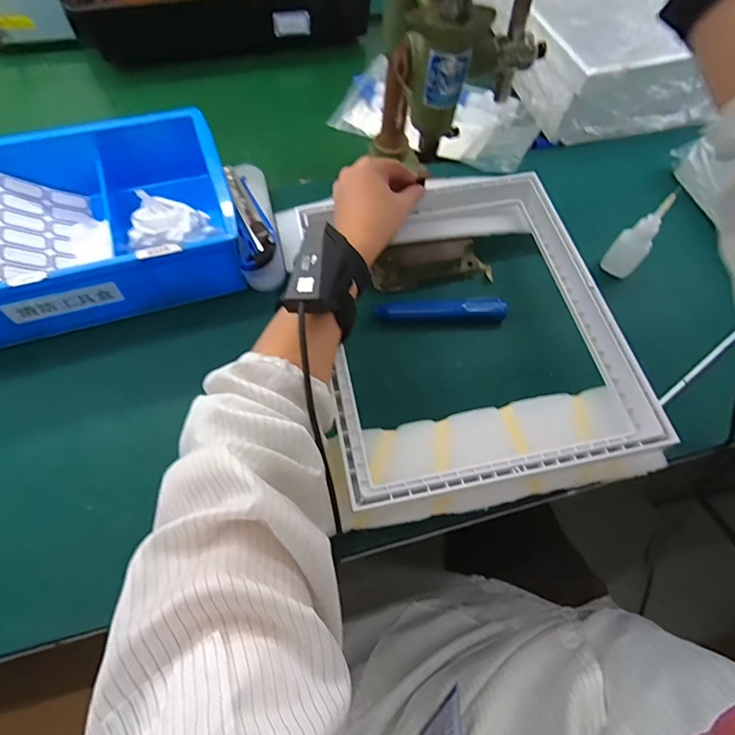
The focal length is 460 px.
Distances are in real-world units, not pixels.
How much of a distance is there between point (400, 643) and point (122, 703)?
38.4 cm

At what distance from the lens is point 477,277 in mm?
544

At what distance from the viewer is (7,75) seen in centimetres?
70.4

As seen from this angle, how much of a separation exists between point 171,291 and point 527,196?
0.396m

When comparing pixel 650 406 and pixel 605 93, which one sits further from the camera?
pixel 605 93

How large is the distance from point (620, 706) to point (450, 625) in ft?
0.866

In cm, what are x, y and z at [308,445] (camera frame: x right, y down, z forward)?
(-3.9, 5.2, 30.6)

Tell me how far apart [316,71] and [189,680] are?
31.67 inches

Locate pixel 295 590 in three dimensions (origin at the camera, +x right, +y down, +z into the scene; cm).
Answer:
(-4.0, 12.5, 26.1)

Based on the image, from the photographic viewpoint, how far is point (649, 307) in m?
0.555

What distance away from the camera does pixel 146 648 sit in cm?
21.7

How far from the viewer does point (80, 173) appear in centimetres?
53.6

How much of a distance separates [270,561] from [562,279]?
0.392m

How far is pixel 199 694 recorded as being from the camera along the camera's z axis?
0.677ft

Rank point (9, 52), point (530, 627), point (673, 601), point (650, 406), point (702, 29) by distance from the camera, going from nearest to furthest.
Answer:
point (702, 29) < point (650, 406) < point (530, 627) < point (9, 52) < point (673, 601)

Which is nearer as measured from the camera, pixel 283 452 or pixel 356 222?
pixel 283 452

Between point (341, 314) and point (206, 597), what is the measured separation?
0.225 metres

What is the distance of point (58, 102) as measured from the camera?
741mm

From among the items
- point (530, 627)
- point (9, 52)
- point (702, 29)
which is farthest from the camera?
point (9, 52)

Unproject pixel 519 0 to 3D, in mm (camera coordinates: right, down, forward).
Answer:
(125, -303, 383)

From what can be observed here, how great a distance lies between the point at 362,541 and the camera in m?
0.406

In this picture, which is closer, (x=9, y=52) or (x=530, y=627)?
(x=530, y=627)

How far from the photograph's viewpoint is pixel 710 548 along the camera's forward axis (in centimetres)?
104.7
